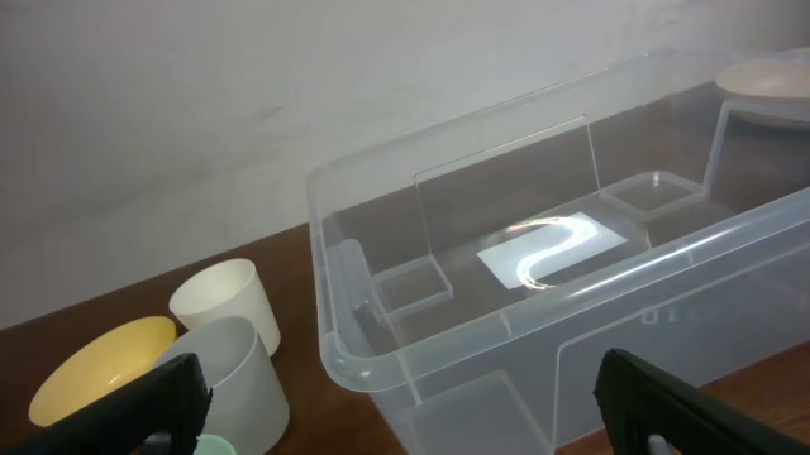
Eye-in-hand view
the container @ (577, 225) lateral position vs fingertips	6.9 in right
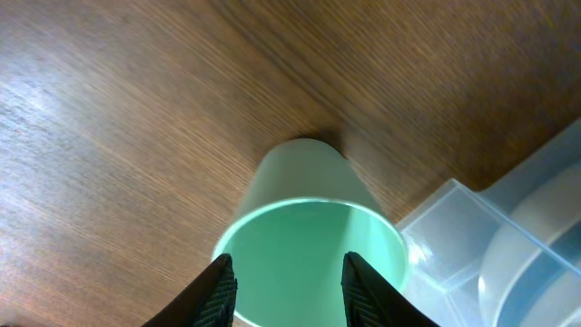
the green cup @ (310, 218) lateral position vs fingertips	0.5 in right
